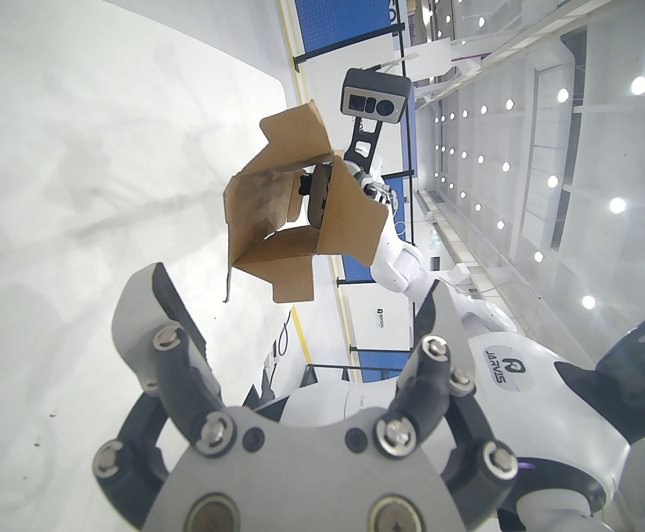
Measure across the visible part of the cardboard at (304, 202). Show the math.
True size ~ 13.6 cm
Endpoints: (303, 105), (306, 300)
Size in the image = sqrt((306 - 303)**2 + (300 - 105)**2) = 195 px
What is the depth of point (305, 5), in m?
2.395
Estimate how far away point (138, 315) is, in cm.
8.0
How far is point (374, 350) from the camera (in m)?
4.005
